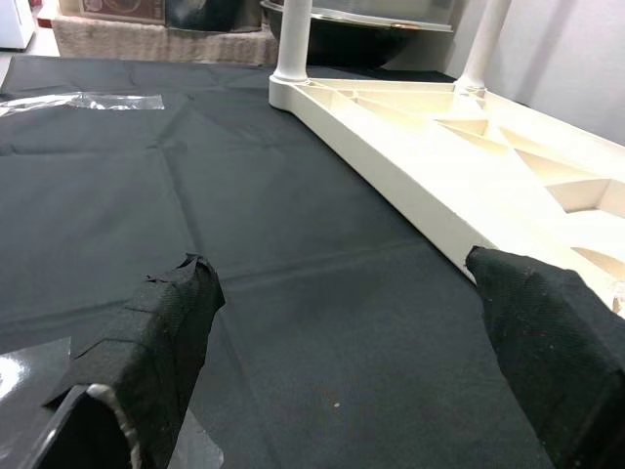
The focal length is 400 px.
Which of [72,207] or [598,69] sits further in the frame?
[598,69]

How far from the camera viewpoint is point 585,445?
6.5 cm

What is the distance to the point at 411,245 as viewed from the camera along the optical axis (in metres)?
0.304

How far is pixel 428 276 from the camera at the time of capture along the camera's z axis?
10.78 inches

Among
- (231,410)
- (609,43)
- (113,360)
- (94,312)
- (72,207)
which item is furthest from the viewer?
(609,43)

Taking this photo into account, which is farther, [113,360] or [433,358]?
[433,358]

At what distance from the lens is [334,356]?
20.3 cm

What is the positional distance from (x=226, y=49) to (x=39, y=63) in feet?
1.815

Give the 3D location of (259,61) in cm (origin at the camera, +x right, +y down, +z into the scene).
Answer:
(-15.1, -47.6, 107.8)

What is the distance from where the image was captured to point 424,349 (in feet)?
0.710

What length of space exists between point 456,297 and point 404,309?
1.64 inches

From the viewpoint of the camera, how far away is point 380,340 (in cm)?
21.7

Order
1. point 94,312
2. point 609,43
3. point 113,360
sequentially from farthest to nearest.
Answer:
point 609,43 > point 94,312 > point 113,360

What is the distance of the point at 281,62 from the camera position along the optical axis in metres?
0.533

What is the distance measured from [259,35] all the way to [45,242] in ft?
3.230

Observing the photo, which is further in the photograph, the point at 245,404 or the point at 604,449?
the point at 245,404

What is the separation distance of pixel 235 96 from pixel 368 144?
259mm

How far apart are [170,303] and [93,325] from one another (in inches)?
5.91

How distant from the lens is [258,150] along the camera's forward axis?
1.331 feet

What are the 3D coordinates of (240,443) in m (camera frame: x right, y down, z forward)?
(-0.030, 0.083, 0.160)

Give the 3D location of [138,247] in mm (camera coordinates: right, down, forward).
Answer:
(-111, 7, 251)

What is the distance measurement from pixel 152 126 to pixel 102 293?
0.256m

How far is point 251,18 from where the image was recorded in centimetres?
106.7
